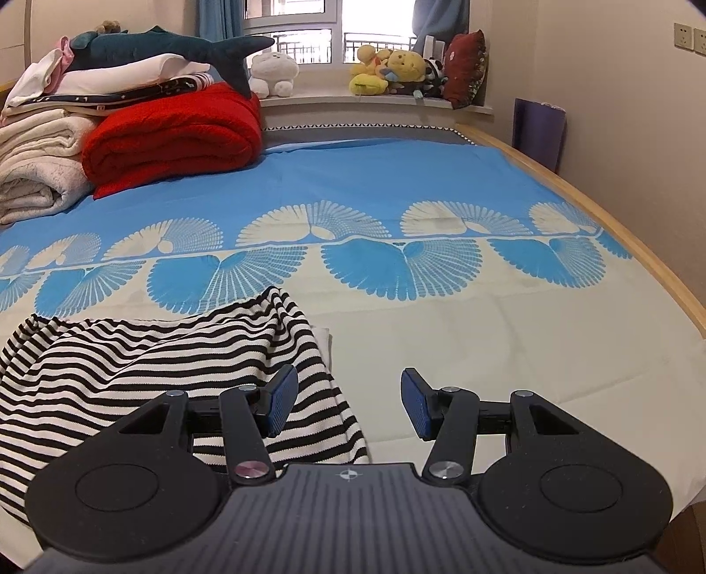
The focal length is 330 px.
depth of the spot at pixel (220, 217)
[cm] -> 62.4
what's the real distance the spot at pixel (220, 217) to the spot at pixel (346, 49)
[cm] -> 179.7
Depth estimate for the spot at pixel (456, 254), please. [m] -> 0.513
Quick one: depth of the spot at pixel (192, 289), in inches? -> 17.6
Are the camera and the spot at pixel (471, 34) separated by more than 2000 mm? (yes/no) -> No.
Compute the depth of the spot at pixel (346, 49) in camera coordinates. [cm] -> 168.6
